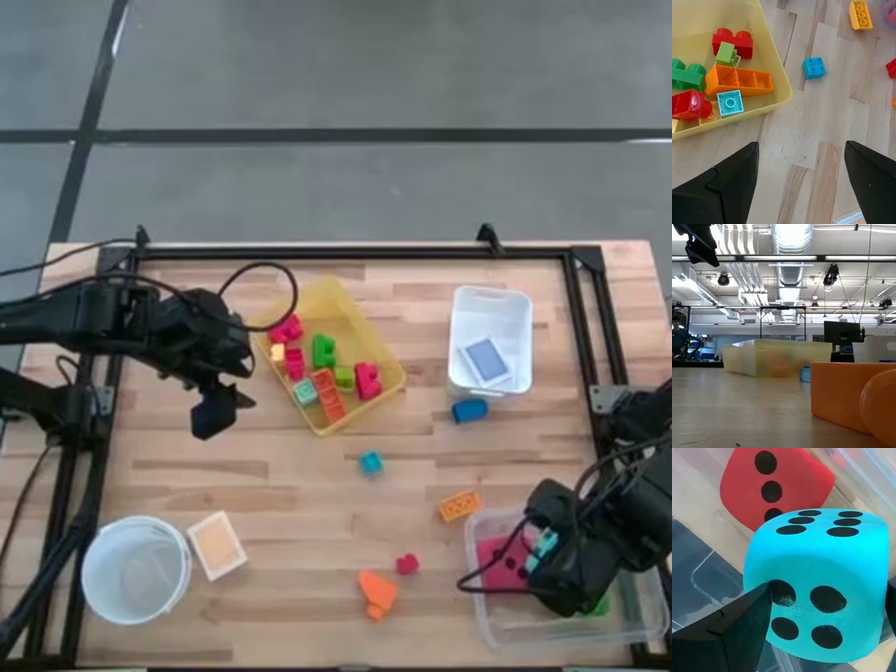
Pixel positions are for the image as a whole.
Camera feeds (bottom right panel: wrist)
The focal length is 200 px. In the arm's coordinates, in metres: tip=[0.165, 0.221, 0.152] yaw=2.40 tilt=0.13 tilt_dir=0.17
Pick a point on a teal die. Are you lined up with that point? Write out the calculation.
Teal die: pixel (817, 582)
Where the gripper would land: (832, 593)
Gap right in the picture: about -0.008 m
Gap up in the picture: about 0.012 m
Picture right, in the arm's axes = (cos(yaw), sin(yaw)) = (cos(2.40), sin(2.40)) = (-0.737, 0.675)
Picture up, in the arm's axes = (-sin(yaw), cos(yaw)) = (-0.675, -0.737)
Move = gap right * picture right + gap up * picture up = -0.008 * (-0.737, 0.675) + 0.012 * (-0.675, -0.737) = (-0.002, -0.014) m
Goal = tip + move = (0.165, 0.221) + (-0.002, -0.014) = (0.163, 0.207) m
Length of the move = sqrt((-0.002)^2 + (-0.014)^2) = 0.014 m
Lined up (within 0.02 m)? 0.014 < 0.02, so yes
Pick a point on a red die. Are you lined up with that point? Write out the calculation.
Red die: pixel (776, 488)
Where the gripper would land: (832, 593)
Gap right in the picture: about -0.048 m
Gap up in the picture: about 0.043 m
Picture right, in the arm's axes = (cos(yaw), sin(yaw)) = (cos(2.40), sin(2.40)) = (-0.737, 0.675)
Picture up, in the arm's axes = (-sin(yaw), cos(yaw)) = (-0.675, -0.737)
Move = gap right * picture right + gap up * picture up = -0.048 * (-0.737, 0.675) + 0.043 * (-0.675, -0.737) = (0.006, -0.064) m
Goal = tip + move = (0.165, 0.221) + (0.006, -0.064) = (0.171, 0.157) m
Length of the move = sqrt(0.006^2 + (-0.064)^2) = 0.064 m
Lined up (within 0.02 m)? 0.064 >= 0.02, so no
